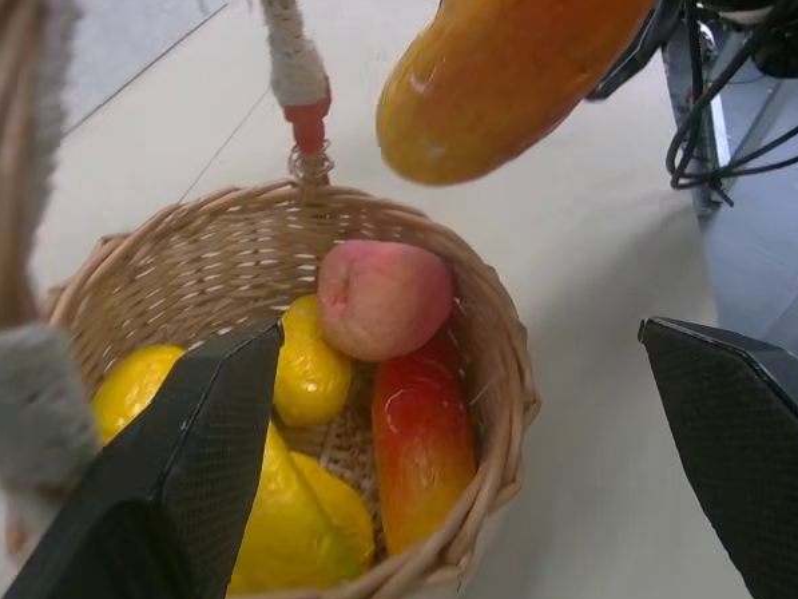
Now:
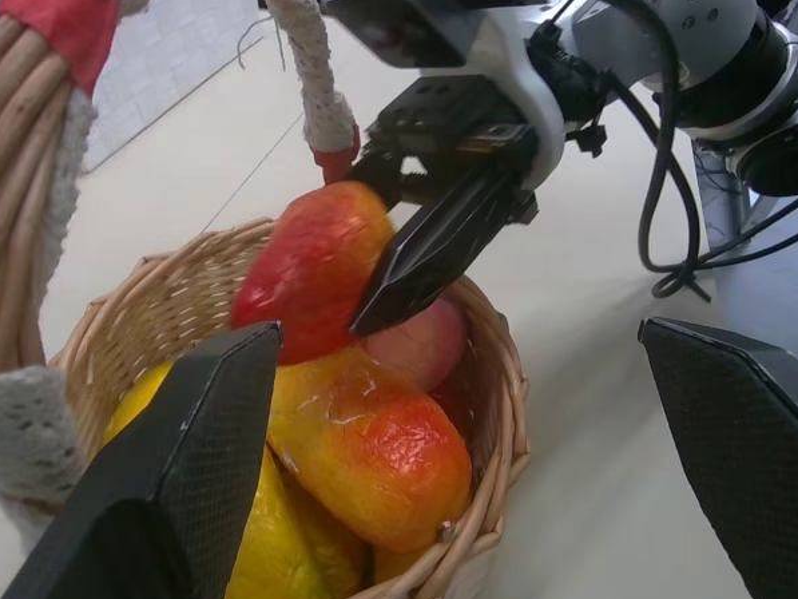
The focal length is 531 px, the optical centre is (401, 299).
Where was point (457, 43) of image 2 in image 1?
out of view
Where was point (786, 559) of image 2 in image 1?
on the gripper
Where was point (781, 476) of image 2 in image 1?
on the gripper
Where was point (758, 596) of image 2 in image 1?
on the gripper
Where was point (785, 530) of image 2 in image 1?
on the gripper
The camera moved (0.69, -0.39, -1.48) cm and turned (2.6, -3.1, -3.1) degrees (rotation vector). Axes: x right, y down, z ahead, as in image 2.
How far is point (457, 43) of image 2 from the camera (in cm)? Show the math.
In image 1: out of view, so can't triangulate
Depth ≈ 16.0 cm
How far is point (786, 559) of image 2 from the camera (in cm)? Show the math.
In image 1: it moves with the camera, so can't triangulate
Depth ≈ 6.5 cm
